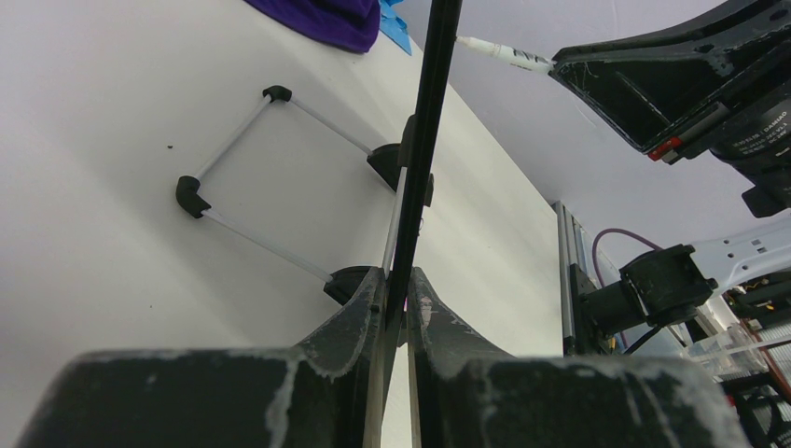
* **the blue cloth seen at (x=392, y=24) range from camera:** 24.5 inches.
